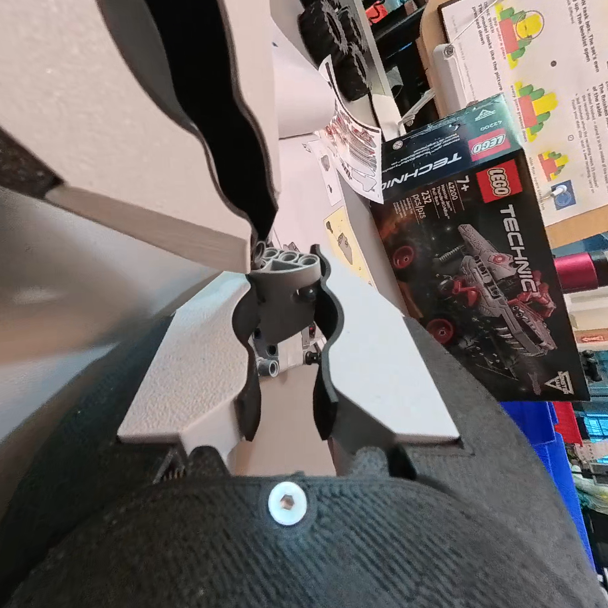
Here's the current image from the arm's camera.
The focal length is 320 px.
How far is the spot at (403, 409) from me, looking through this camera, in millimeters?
71
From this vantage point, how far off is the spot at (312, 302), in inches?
4.6
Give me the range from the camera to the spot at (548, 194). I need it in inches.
15.9
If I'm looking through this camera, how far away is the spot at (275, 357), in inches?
6.0
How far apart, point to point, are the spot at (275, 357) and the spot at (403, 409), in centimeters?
8.9
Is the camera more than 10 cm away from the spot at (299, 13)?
yes
